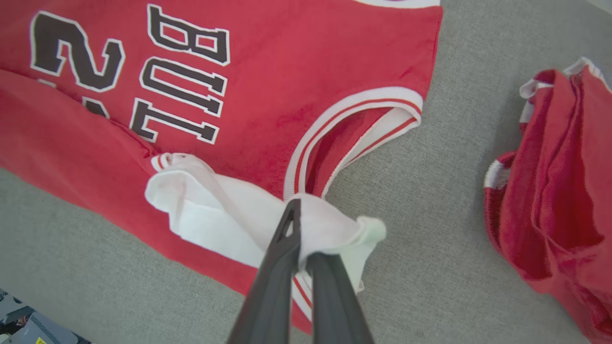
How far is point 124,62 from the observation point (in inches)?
6.20

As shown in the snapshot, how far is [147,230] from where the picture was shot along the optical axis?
0.155 meters

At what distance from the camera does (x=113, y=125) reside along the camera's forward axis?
15.0cm

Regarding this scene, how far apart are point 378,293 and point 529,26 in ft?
0.779

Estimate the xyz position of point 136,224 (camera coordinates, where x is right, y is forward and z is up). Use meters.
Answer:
(-0.112, 0.154, -0.035)

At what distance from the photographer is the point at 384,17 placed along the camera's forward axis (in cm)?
16.0

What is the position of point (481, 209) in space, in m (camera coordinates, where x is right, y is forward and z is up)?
(0.133, 0.174, -0.028)

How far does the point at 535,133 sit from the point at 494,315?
0.143m

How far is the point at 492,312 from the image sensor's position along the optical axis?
18.0 centimetres

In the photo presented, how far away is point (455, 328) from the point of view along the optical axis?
0.585 ft

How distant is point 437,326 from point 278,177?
167mm

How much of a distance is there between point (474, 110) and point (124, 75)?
251 mm

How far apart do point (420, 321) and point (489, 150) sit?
140 mm

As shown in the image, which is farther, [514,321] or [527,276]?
[514,321]

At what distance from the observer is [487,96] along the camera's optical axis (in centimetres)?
17.1

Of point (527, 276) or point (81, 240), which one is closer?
point (527, 276)

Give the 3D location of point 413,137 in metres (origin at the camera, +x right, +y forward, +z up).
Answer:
(0.078, 0.169, 0.025)

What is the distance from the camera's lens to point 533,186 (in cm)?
13.5

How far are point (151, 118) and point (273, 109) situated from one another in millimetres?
84

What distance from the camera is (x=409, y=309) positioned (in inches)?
6.90
